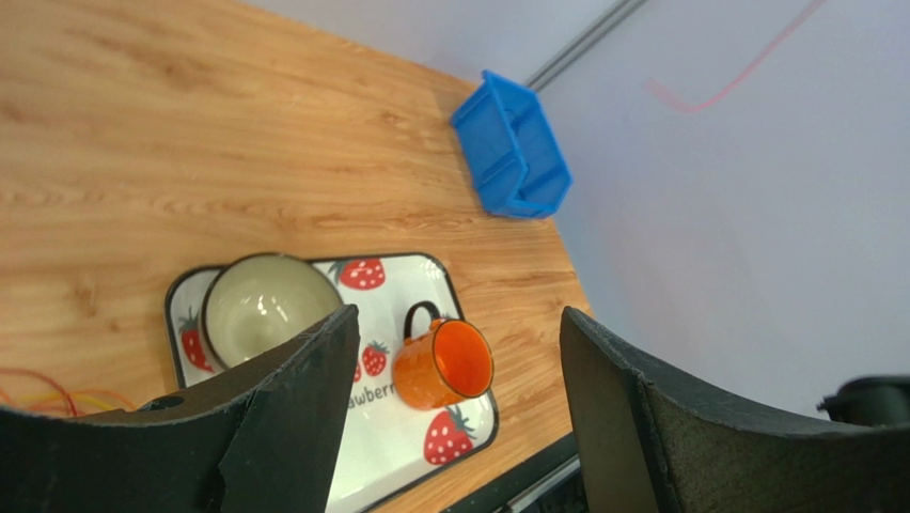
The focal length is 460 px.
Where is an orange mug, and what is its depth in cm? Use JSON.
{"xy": [437, 384], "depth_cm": 48.1}
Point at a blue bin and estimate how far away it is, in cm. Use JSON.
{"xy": [516, 162], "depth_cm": 74.8}
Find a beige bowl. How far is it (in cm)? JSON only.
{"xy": [269, 296], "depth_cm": 45.1}
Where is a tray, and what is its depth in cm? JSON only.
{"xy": [393, 437], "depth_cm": 50.7}
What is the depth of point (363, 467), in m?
0.47
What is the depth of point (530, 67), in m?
1.00
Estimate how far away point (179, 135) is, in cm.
49.2
